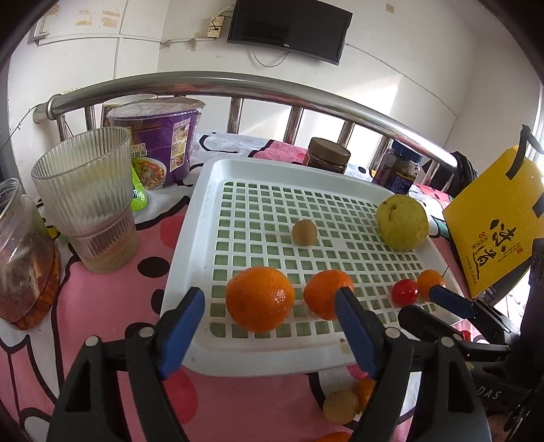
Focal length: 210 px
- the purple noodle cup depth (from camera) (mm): 196
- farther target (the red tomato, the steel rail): steel rail
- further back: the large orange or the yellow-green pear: yellow-green pear
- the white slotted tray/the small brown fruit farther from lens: small brown fruit
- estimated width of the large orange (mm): 42
